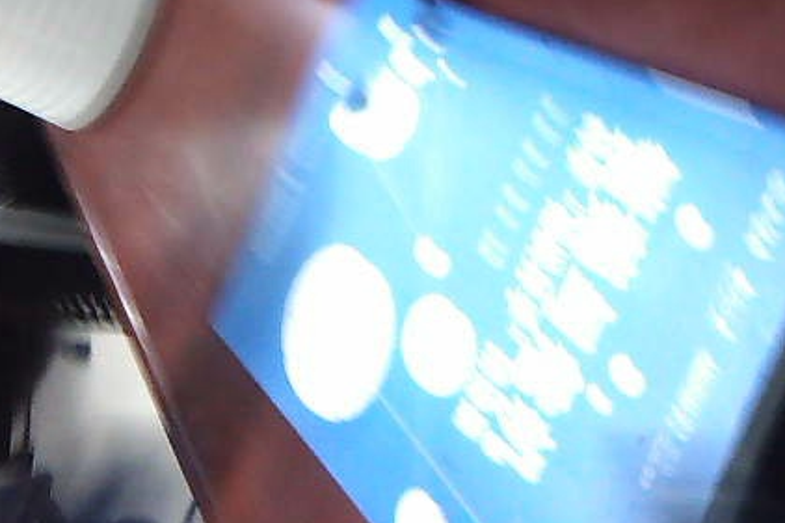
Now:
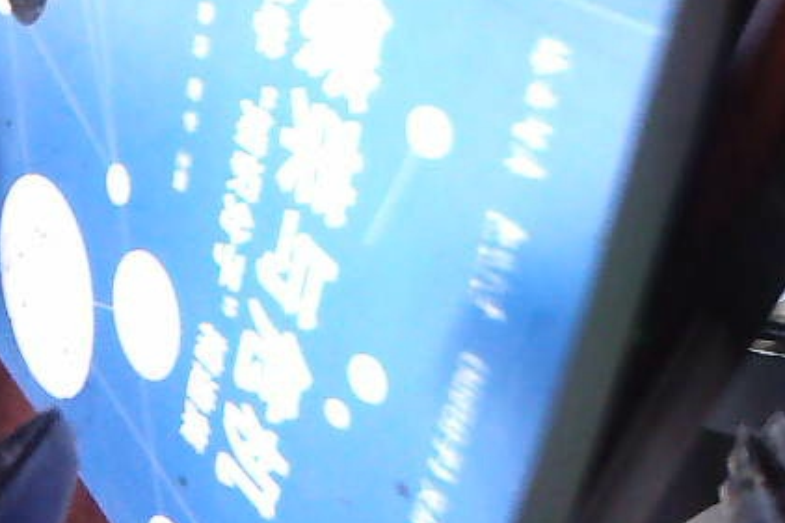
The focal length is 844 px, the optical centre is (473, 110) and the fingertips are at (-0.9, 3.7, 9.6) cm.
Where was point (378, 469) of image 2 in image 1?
[627, 438]
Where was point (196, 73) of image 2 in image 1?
[510, 181]
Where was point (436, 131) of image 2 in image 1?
[695, 225]
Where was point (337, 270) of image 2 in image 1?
[610, 310]
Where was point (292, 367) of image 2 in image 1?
[570, 378]
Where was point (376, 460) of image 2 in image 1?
[629, 432]
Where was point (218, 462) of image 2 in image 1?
[490, 446]
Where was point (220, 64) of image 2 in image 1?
[533, 177]
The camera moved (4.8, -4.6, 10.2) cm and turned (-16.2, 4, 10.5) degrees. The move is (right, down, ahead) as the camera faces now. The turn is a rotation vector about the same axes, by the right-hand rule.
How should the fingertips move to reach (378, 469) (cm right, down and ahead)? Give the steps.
In image 1: (627, 438)
Lens distortion: small
With the camera's turn undone = (627, 438) rotated by (16.2, -4, -10.5) degrees = (591, 158)
Shift in y = 158 - 469 = -311 px
Pixels from centre = 158 - 110 = 48 px
Depth = (focal length · move down - pixels from centre · move ahead) / shift = (844 · (-4.6) - 48 · 10.2) / (-311) = (-3882.4 - 489.6) / (-311) = -4372 / (-311) = 14.1 cm
Right of the camera = (x - centre x) · depth / focal length = (378 - 473) · 14.1 / 844 = -1.6 cm
Down from the camera = (y - centre y) · depth / focal length = (469 - 110) · 14.1 / 844 = 6.0 cm
From the fingertips = (right, down, depth) - fingertips = (-1.6, 6.0, 14.1) - (-0.9, 3.7, 9.6) = (-0.7, 2.3, 4.5) cm
Between the fingers? no
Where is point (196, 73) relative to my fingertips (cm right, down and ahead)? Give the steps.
In image 1: (510, 181)
Lens distortion: small
With the camera's turn undone = (510, 181) rotated by (16.2, -4, -10.5) degrees = (441, -61)
Shift in x = 441 - 196 = 245 px
Pixels from centre = 441 - 473 = -32 px
Depth = (focal length · move right - pixels from centre · move ahead) / shift = (844 · 4.8 - (-32) · 10.2) / 245 = (4051.2 - (-326.4)) / 245 = 4377.6 / 245 = 17.9 cm
Right of the camera = (x - centre x) · depth / focal length = (196 - 473) · 17.9 / 844 = -5.9 cm
Down from the camera = (y - centre y) · depth / focal length = (73 - 110) · 17.9 / 844 = -0.8 cm
From the fingertips = (right, down, depth) - fingertips = (-5.9, -0.8, 17.9) - (-0.9, 3.7, 9.6) = (-5.0, -4.5, 8.3) cm
Between the fingers? no
